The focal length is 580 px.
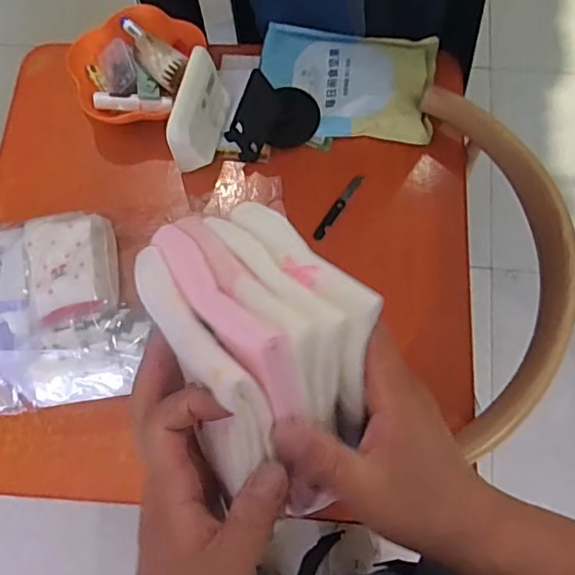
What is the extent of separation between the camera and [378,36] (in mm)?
863

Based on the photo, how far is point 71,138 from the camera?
0.831 metres

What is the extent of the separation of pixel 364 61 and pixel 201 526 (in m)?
0.717

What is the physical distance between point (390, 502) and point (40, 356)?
0.500 m

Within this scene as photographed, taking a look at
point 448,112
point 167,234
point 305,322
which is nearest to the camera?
point 305,322

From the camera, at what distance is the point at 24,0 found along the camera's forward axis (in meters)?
1.901

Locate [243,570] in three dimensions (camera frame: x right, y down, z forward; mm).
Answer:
(-20, 130, 262)

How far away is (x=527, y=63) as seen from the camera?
1.597 metres

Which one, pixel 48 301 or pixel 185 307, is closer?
pixel 185 307

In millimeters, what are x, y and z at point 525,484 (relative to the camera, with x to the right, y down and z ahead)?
(572, 477, 1402)

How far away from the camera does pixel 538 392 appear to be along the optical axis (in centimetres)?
64.1

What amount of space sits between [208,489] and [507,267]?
4.153 feet

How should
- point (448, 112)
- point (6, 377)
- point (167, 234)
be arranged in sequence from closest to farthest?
point (167, 234) < point (6, 377) < point (448, 112)

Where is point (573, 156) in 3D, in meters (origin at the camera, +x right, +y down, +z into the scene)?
(0.752, -0.344, 1.555)

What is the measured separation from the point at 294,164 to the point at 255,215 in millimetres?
518

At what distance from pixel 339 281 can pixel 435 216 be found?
51.6 centimetres

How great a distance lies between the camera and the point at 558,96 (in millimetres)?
1548

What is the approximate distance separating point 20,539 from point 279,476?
1.159m

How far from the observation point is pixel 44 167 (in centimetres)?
81.9

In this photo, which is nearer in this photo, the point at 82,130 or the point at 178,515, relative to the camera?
the point at 178,515

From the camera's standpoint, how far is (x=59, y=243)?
0.689 metres

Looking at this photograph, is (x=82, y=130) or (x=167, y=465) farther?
(x=82, y=130)

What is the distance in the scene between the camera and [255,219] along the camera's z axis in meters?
0.303
